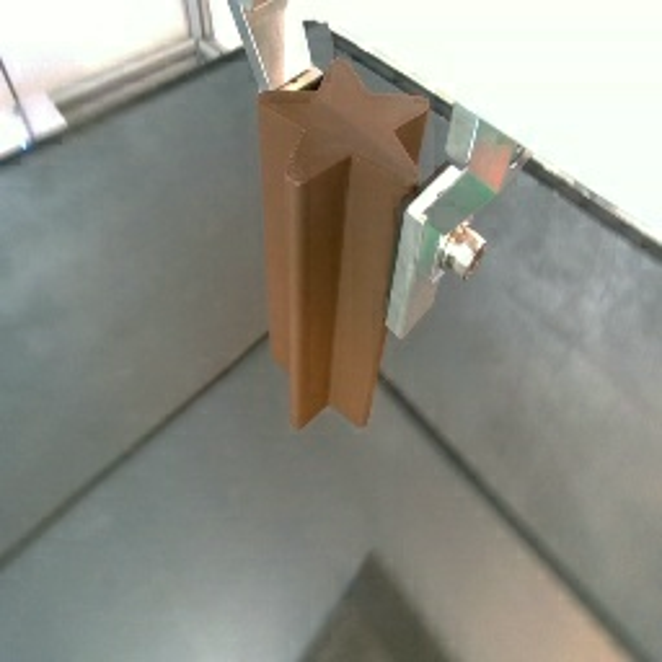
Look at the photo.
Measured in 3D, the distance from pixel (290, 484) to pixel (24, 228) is 284 mm.
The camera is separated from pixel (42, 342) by 346 mm.
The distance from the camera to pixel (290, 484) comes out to 381 mm.
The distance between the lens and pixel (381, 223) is 110 mm.
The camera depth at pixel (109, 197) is 367 mm.
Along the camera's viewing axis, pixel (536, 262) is 361 mm out.
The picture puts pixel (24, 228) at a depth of 337 mm.
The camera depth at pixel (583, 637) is 328 mm.
